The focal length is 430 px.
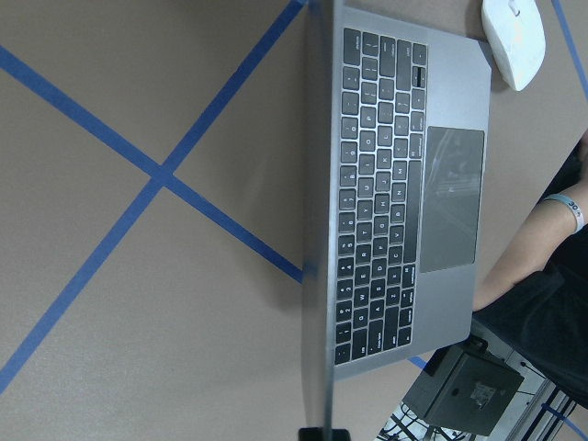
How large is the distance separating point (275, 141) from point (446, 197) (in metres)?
0.165

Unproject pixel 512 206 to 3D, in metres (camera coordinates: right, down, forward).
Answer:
(0.262, -0.019, 0.512)

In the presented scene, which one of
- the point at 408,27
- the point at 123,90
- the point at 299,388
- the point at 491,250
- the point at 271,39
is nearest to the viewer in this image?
the point at 123,90

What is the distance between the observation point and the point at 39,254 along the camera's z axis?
272mm

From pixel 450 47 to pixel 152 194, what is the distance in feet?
0.900

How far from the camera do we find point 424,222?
376 mm

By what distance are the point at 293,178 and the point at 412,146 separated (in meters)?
0.103

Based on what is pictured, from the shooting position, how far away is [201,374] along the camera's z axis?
1.183ft

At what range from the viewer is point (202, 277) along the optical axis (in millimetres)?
335

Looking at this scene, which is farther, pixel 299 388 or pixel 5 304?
pixel 299 388

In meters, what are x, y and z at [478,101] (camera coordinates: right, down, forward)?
(0.170, -0.111, 0.392)

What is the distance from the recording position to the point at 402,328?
0.385 meters

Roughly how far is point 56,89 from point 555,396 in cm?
105.4

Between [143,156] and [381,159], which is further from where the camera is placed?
[381,159]

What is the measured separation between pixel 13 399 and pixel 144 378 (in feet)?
0.287

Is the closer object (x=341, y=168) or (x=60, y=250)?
(x=60, y=250)

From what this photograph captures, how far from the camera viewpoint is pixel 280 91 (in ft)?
1.064

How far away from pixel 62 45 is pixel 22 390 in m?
0.229

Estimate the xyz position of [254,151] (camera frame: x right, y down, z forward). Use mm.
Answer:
(-31, -55, 327)

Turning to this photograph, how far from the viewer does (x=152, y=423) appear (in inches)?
13.75

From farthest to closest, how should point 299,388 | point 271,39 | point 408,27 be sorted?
point 299,388
point 408,27
point 271,39

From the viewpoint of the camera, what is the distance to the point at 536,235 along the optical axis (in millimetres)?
564

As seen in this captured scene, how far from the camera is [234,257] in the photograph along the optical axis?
0.344 meters
